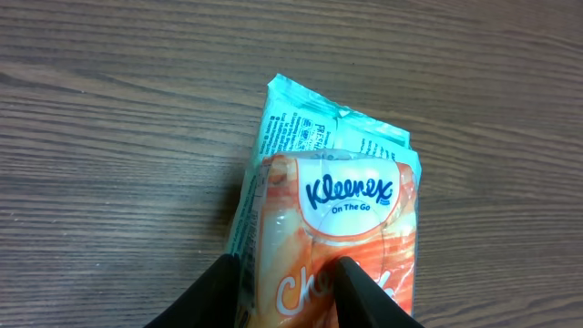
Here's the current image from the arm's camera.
To aim the arm at the orange Kleenex tissue pack, jog it 1.1 centimeters to the right and 2.3 centimeters up.
